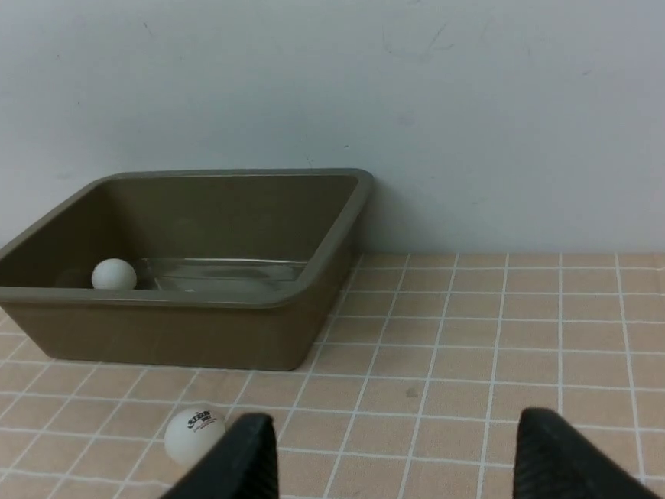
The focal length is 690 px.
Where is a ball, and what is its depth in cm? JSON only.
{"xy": [113, 275], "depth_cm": 65.7}
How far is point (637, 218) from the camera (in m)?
0.625
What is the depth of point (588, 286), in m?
0.605
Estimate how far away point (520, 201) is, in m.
0.643
